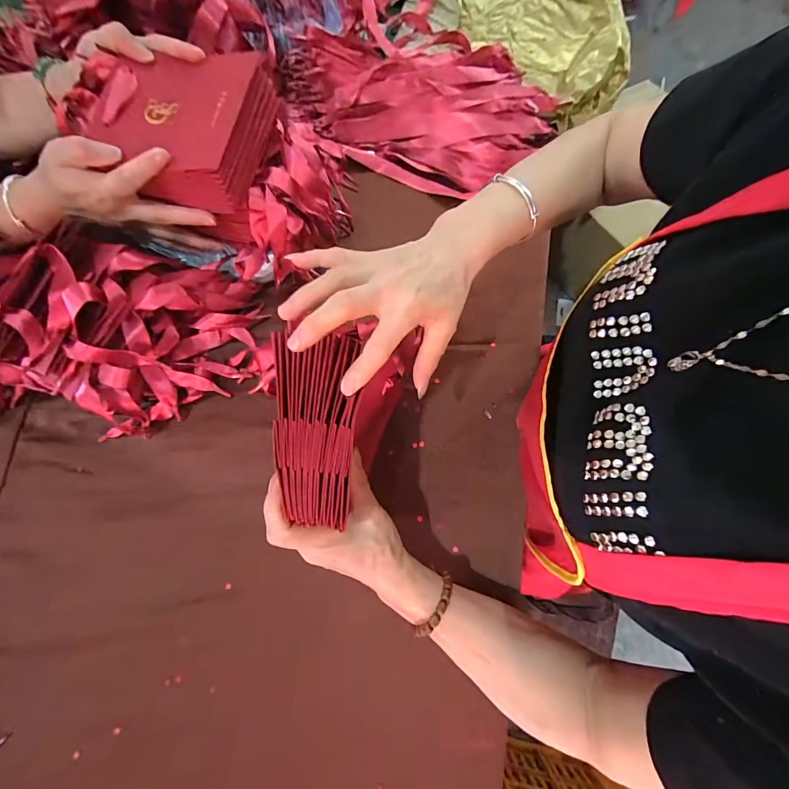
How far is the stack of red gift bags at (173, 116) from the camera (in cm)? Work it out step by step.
Endpoints: (81, 131), (272, 130)
Physical span ≈ 18.7 cm
Span in pixels = sqrt((272 - 81)^2 + (131 - 130)^2) = 191 px
Focal length ≈ 370 px
Distance from the camera = focal length * physical span / span in pixels = 370 * 18.7 / 191 = 36.2 cm
